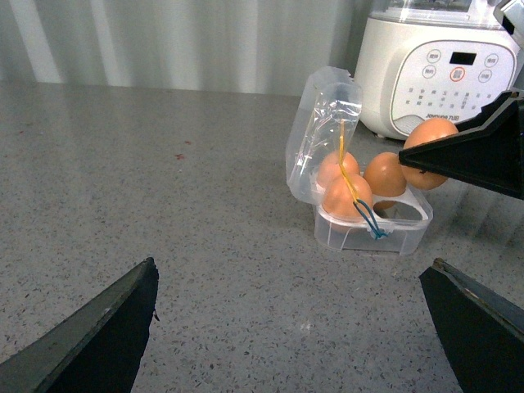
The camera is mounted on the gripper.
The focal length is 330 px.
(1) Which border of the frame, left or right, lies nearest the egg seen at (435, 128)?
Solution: Right
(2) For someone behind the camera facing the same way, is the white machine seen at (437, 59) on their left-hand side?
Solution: No
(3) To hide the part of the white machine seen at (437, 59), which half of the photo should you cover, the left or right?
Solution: Right
